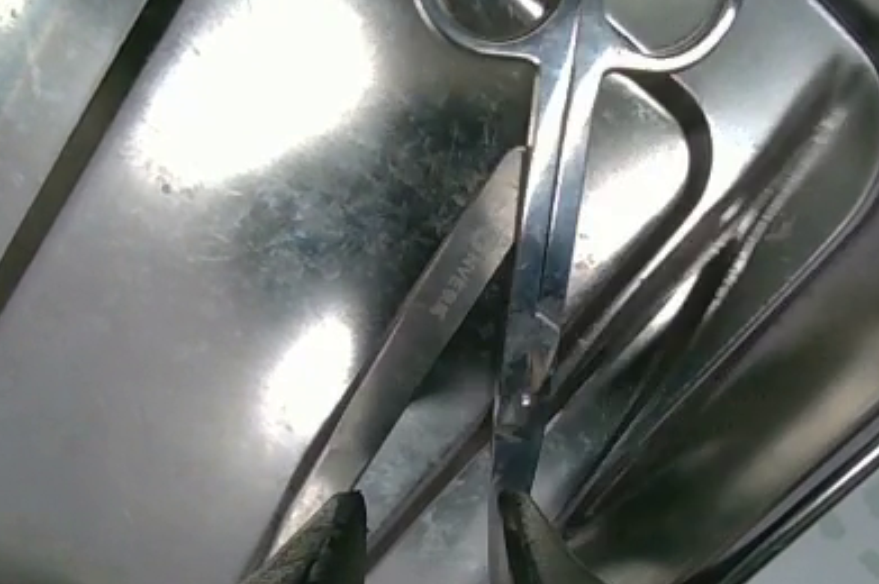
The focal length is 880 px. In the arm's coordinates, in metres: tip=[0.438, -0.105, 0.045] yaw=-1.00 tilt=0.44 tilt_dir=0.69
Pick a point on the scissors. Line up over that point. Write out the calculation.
Scissors: at (536, 261)
Where the gripper would land: (446, 427)
Error right in the picture ≈ 0.016 m
Error up in the picture ≈ 0.037 m
Picture right, in the arm's axes = (cos(yaw), sin(yaw)) = (cos(-1.00), sin(-1.00)) = (0.540, -0.841)
Picture up, in the arm's axes = (-sin(yaw), cos(yaw)) = (0.841, 0.540)
Move = error right * picture right + error up * picture up = 0.016 * (0.540, -0.841) + 0.037 * (0.841, 0.540) = (0.040, 0.007) m
New position = tip + move = (0.438, -0.105) + (0.040, 0.007) = (0.478, -0.098) m
Length of the move = sqrt(0.040^2 + 0.007^2) = 0.041 m
Lined up before moving (within 0.02 m)? 0.041 >= 0.02, so no
